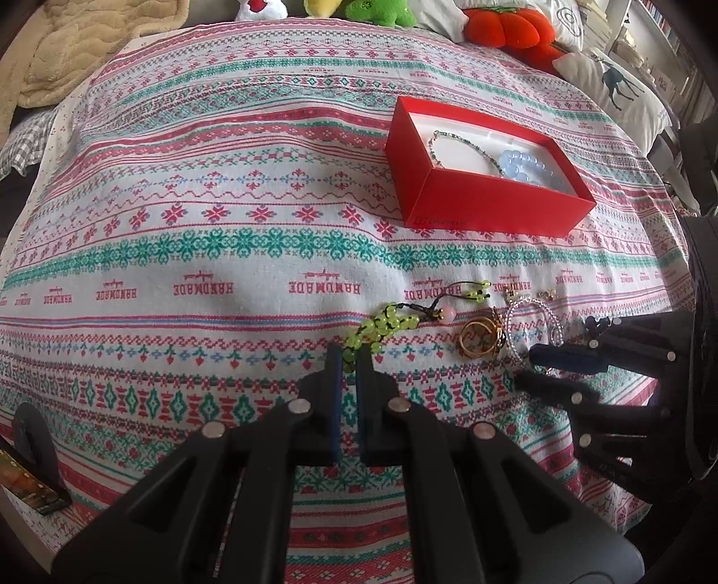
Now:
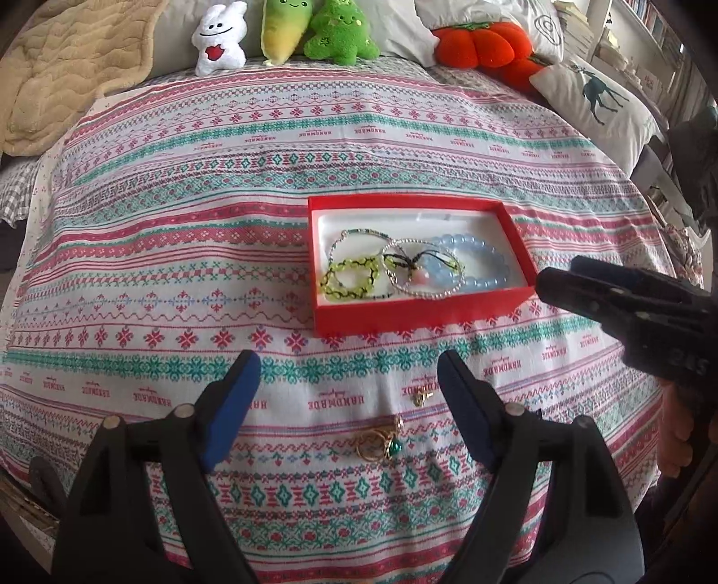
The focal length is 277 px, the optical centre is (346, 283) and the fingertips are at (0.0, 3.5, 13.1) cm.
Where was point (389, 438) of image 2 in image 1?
[499, 326]
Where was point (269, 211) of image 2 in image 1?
[343, 117]
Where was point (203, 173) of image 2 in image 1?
[269, 84]
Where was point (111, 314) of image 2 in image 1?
[157, 194]
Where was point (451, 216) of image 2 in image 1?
[514, 141]
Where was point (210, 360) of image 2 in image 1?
[294, 232]
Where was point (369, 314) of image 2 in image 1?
[466, 196]
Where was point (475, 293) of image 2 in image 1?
[551, 191]
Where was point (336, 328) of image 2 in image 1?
[431, 213]
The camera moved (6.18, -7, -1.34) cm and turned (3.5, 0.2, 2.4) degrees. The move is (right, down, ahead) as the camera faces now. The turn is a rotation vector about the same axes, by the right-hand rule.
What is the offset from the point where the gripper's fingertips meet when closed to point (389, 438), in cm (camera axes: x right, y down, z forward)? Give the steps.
Same point in image 1: (499, 326)
Lens distortion: too large to triangulate
Depth by eye ≈ 15.8 cm
Right of the camera ≈ 2.8 cm
Down from the camera ≈ 10.1 cm
From the fingertips = (right, down, depth) - fingertips = (2.8, 10.1, 15.8) - (0.0, 3.5, 13.1) = (2.8, 6.6, 2.7) cm
Between the fingers? no
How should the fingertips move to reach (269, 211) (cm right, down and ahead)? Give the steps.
Same point in image 1: (343, 117)
Lens distortion: too large to triangulate
Depth by eye ≈ 24.0 cm
Right of the camera ≈ -7.1 cm
Down from the camera ≈ -6.6 cm
From the fingertips = (right, down, depth) - fingertips = (-7.1, -6.6, 24.0) - (0.0, 3.5, 13.1) = (-7.1, -10.1, 10.9) cm
Between the fingers? no
